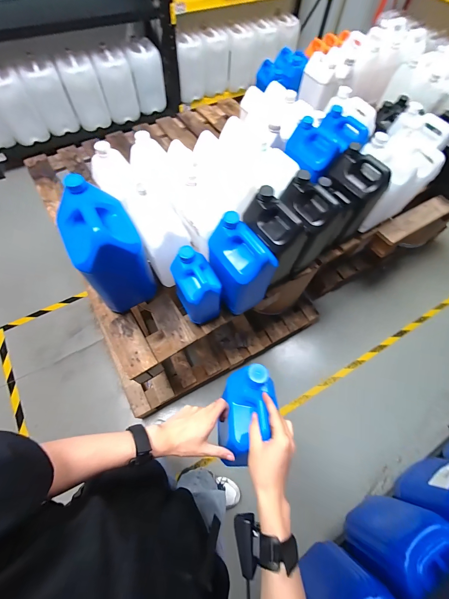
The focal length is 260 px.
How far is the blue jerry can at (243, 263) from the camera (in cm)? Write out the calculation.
Opposite edges: (210, 236), (264, 296)
True span ≈ 23.4 cm
Apparent span = √((264 - 210)² + (296 - 236)²) = 81 px
Distance = focal length · true span / apparent span = 260 · 23.4 / 81 = 75.1 cm
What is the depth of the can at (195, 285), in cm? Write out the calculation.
Opposite edges: (179, 249), (216, 318)
True span ≈ 22.9 cm
Apparent span = √((216 - 179)² + (318 - 249)²) = 78 px
Distance = focal length · true span / apparent span = 260 · 22.9 / 78 = 76.3 cm
